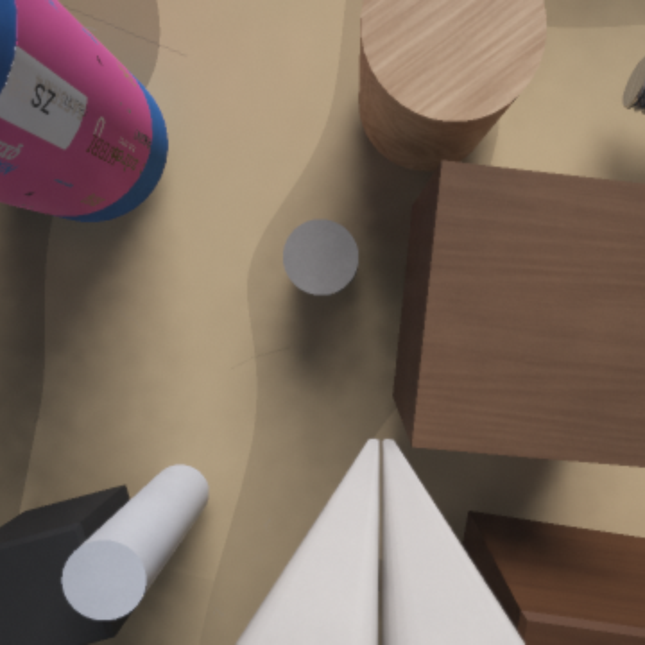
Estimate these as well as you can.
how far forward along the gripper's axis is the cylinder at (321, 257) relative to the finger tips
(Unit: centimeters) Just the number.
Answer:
2.8
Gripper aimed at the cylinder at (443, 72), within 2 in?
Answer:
Nope.
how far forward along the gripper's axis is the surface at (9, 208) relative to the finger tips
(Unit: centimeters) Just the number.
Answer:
5.7
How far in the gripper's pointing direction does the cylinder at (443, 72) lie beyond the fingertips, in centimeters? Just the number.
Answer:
1.6
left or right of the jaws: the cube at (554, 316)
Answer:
right
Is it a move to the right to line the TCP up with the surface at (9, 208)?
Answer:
Nope.
